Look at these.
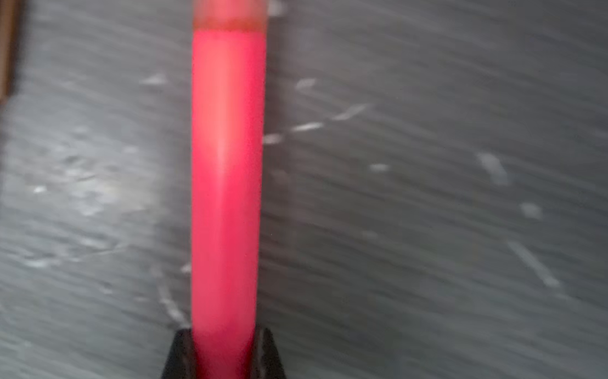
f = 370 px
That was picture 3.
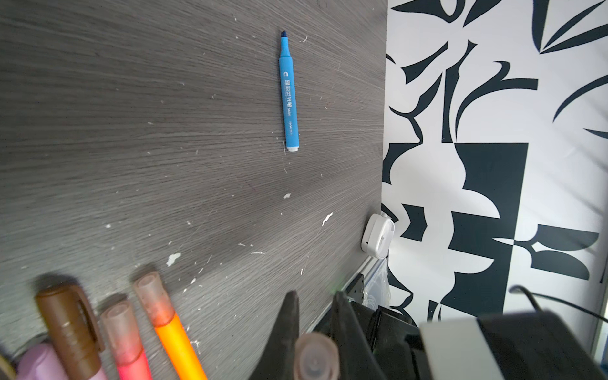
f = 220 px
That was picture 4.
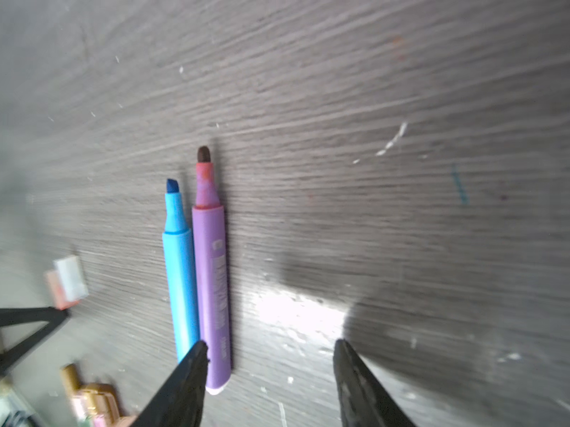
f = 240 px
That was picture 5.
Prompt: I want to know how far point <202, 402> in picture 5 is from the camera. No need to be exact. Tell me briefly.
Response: Close to 0.06 m.

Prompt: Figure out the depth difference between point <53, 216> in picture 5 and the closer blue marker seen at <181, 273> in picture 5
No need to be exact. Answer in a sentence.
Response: The gap is 0.10 m.

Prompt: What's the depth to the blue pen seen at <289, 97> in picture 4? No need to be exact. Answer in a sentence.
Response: The depth is 0.25 m.

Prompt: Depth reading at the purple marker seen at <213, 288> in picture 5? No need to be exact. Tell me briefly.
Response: Roughly 0.12 m.

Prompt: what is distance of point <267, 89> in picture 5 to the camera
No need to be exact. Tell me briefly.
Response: Roughly 0.10 m from the viewpoint.

